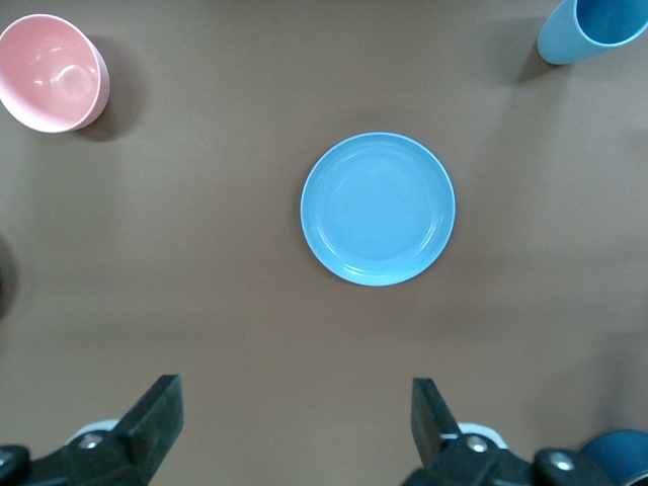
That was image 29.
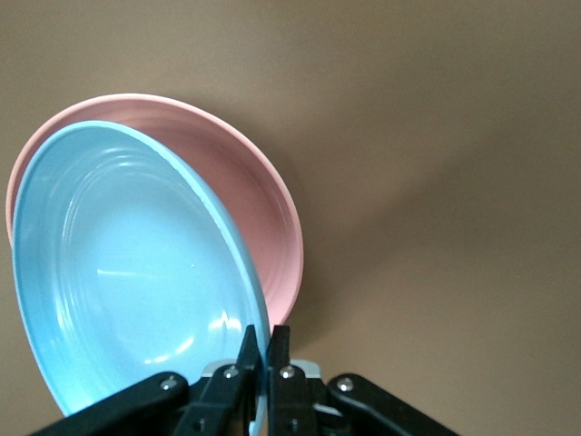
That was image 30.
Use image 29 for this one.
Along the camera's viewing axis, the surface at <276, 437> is 592 mm out.
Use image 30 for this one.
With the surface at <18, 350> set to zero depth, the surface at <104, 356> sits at -123 mm.
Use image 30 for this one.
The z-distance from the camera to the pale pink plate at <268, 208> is 238 mm.
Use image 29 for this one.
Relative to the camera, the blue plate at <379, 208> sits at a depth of 526 mm.
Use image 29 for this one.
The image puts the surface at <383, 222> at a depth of 528 mm.
